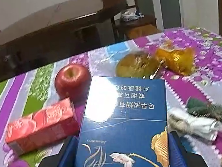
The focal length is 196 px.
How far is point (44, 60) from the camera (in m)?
1.36
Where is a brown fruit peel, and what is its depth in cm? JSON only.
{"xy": [137, 65], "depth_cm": 40.0}
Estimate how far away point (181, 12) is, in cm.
243.7
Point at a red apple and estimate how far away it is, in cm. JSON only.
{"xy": [72, 78], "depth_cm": 37.1}
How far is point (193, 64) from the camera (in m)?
0.43
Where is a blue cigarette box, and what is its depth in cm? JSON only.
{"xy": [124, 151], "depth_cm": 10.8}
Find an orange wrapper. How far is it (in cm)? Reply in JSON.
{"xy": [177, 60], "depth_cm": 40.2}
